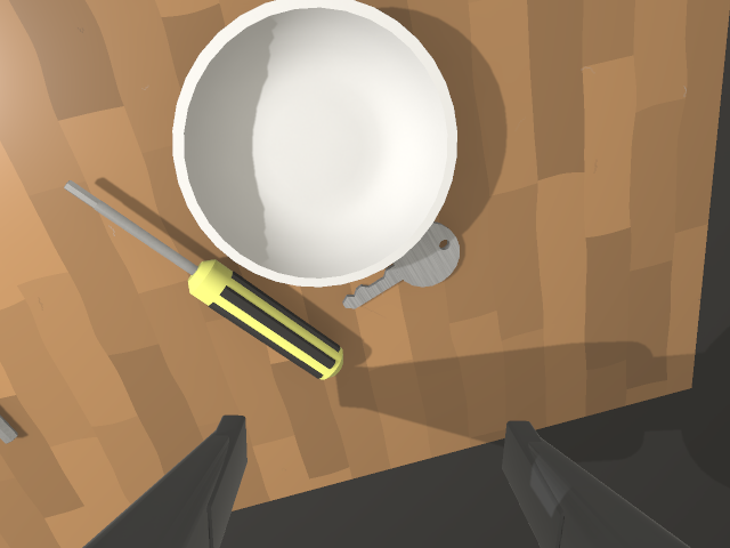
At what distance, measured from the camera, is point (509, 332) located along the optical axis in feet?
0.655

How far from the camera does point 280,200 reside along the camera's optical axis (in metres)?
0.158

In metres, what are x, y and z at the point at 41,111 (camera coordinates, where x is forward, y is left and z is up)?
(0.139, 0.097, 0.049)

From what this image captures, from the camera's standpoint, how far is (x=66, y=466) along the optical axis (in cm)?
18.8

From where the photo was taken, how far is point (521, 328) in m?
0.200

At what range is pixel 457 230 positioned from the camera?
17.8 centimetres

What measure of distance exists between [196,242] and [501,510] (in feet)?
0.637

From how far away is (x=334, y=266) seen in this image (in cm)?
15.7

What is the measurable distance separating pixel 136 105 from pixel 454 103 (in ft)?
0.331

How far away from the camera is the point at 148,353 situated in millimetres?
175

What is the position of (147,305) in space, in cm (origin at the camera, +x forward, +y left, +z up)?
(16.8, 7.8, -1.1)

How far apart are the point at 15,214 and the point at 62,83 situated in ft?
0.147

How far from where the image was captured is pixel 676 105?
17.5 cm

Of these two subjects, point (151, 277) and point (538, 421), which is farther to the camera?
point (538, 421)

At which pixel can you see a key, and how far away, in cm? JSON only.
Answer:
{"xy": [414, 266], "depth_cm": 17.7}

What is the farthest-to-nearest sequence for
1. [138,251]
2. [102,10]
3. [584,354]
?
[584,354] > [138,251] > [102,10]

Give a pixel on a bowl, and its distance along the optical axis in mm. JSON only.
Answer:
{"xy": [315, 140], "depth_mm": 153}

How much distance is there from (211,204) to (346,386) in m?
0.094

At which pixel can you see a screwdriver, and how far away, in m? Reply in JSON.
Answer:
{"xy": [240, 301], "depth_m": 0.158}
